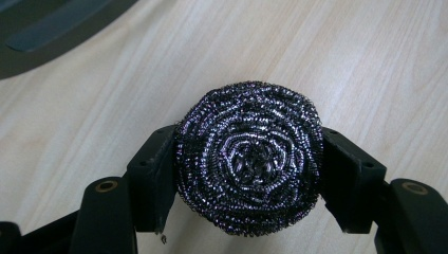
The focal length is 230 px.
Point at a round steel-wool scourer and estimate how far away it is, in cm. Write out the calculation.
Pixel: (247, 135)
Opposite edges: (248, 82), (248, 235)
Size in pixels = 235 − 82 = 153 px
Actual size ≈ 5.5 cm
Depth = focal length × actual size ÷ size in pixels = 230 × 5.5 ÷ 153 = 8.3 cm
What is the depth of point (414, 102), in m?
0.137
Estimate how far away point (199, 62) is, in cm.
13.5
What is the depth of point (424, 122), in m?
0.136
